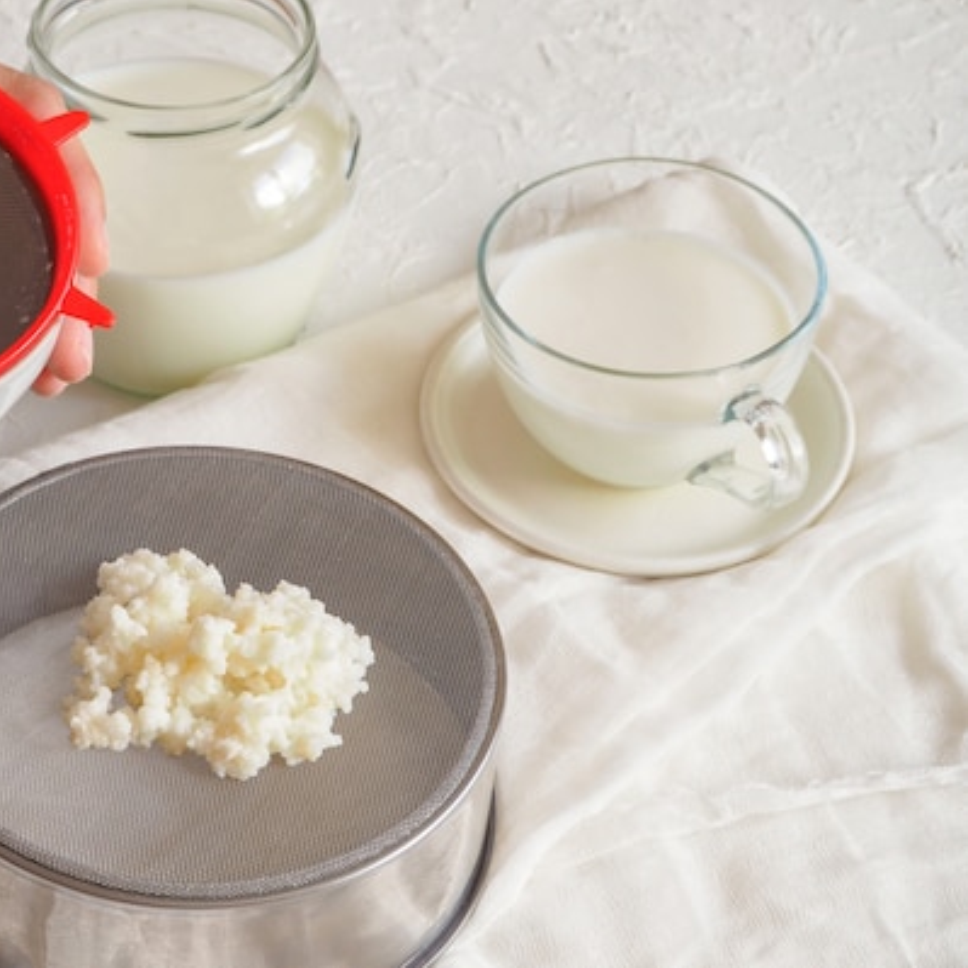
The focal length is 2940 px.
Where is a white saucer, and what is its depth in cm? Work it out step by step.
Pixel: (605, 510)
Edges: (430, 452), (823, 505)
Size in the image = sqrt((823 - 430)^2 + (505 - 452)^2) = 397 px
Physical size: about 11.6 cm
Depth = focal length * physical size / size in the image = 2940 * 11.6 / 397 = 85.9 cm
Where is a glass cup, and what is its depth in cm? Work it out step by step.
Pixel: (656, 323)
Edges: (520, 192), (806, 474)
Size in the image = sqrt((806 - 520)^2 + (474 - 192)^2) = 402 px
Physical size: about 11.8 cm
Depth = focal length * physical size / size in the image = 2940 * 11.8 / 402 = 86.3 cm
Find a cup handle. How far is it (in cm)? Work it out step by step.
Pixel: (772, 450)
Edges: (746, 503), (775, 401)
Size in the image = sqrt((775 - 746)^2 + (503 - 401)^2) = 106 px
Physical size: about 3.0 cm
Depth = focal length * physical size / size in the image = 2940 * 3.0 / 106 = 83.2 cm
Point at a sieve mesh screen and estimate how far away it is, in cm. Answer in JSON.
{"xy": [156, 799], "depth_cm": 74.8}
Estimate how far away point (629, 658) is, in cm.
81.6
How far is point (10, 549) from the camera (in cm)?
80.2
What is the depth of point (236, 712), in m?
0.749
